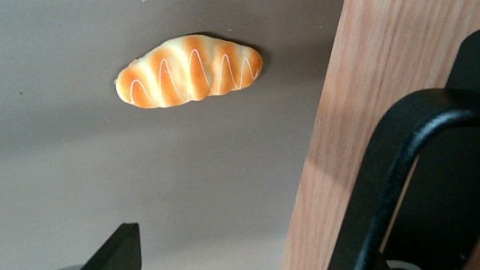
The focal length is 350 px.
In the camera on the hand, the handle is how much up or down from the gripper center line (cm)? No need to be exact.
up by 5 centimeters
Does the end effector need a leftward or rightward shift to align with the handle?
right
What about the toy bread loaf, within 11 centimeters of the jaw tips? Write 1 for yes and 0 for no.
0
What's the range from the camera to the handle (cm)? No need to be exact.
10 centimeters
